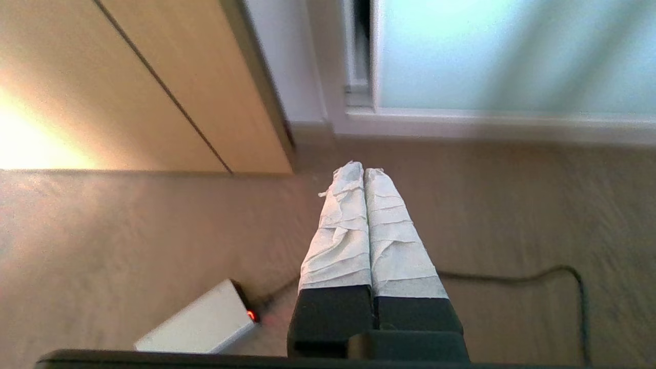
From the camera, how far is the wood floor near <513, 215>?
(A) 3.438 m (B) 0.694 m (C) 1.183 m (D) 2.016 m
B
If I'm looking through this camera, how far away is point <216, 154>?
(A) 0.477 m (B) 1.026 m (C) 1.504 m (D) 0.699 m
D
Compared with point <47, 254>, is the small pale box near <200, 325> farther from the camera?
(A) No (B) Yes
A
So how far away from us is point <483, 339> in this picture?
(A) 0.600 m (B) 0.334 m
A
Do you think point <158, 159> or point <612, 53> is closer to the camera?
(A) point <158, 159> (B) point <612, 53>
B
what depth is point <596, 138> at
(A) 1.292 m (B) 2.265 m (C) 0.738 m (D) 0.421 m
C
what depth is point <527, 207> at
(A) 0.348 m (B) 0.173 m (C) 0.699 m (D) 0.086 m
C
